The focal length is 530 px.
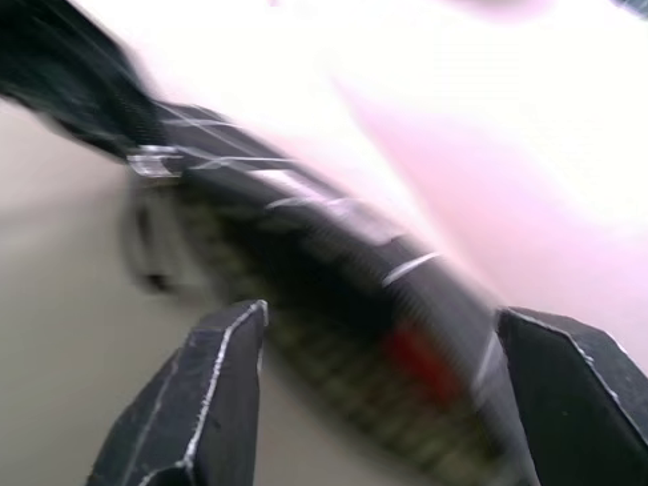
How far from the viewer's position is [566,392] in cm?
7.3

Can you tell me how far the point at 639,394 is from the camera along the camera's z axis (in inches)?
2.51

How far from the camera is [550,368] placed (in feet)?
0.260

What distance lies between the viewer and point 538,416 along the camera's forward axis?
83mm

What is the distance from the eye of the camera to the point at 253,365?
0.086 metres

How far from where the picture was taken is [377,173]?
29.4 cm

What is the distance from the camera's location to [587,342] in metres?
0.073

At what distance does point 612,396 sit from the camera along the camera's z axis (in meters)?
0.064
